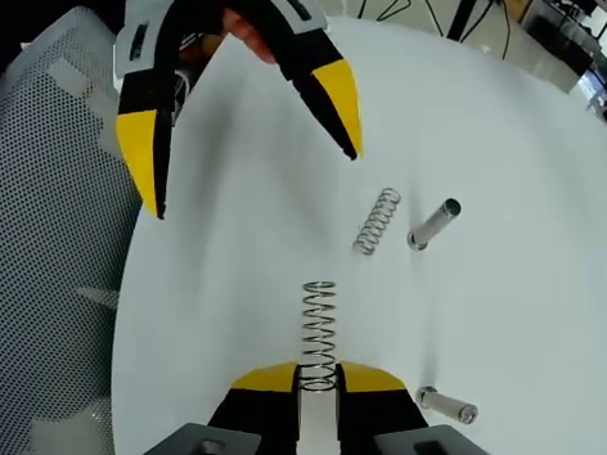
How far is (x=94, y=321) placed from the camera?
0.175 m

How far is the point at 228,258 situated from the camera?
0.620ft

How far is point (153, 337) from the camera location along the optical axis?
0.166 m

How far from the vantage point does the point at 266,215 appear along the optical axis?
0.663ft

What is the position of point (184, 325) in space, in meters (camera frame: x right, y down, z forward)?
(-0.084, 0.068, 0.170)

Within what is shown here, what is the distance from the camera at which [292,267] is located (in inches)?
7.32

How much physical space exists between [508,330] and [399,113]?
0.741 feet

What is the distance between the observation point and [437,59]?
30.0 cm

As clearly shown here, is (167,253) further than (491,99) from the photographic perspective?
No

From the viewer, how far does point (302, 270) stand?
185mm

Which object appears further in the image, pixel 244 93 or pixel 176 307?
pixel 244 93

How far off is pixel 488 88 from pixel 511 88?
71 millimetres

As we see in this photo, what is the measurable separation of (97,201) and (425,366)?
0.294 metres

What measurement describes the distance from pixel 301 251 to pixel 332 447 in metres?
0.141

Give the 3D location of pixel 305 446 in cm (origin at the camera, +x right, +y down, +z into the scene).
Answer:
(0.0, 14.3, 13.6)

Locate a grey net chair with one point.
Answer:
(35, 212)

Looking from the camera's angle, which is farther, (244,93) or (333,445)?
(244,93)

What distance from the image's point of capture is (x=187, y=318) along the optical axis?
17.2cm
